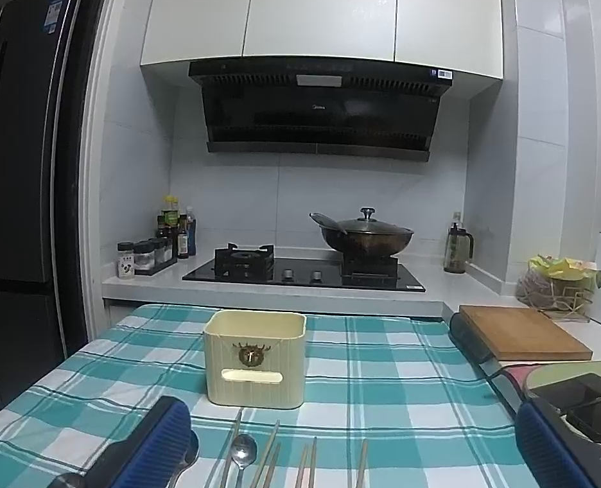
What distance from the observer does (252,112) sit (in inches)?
56.44

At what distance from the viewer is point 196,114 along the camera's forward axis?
63.95 inches

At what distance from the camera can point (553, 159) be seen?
3.421 ft

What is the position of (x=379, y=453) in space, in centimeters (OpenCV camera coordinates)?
(10.1, 28.4, 47.3)

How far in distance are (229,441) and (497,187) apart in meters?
1.15

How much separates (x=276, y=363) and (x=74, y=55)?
42.98 inches

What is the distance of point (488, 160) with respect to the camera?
4.247ft

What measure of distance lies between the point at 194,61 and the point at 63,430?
46.19 inches

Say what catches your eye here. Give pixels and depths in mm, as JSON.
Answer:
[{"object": "wok", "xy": [363, 236], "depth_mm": 1226}, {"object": "wooden cutting board", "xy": [525, 332], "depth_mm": 715}]

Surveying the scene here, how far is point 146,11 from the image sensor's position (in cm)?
118.3

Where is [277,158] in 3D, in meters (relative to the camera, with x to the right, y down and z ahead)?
(-0.099, -0.357, 1.621)

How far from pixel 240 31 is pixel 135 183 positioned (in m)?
0.64

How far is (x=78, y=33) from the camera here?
96.0 cm

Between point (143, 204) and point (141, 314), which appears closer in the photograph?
point (141, 314)

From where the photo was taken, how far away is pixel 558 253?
42.36 inches

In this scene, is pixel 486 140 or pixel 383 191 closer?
pixel 486 140

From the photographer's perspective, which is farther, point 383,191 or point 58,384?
point 383,191

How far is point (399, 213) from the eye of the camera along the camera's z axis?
160.6cm
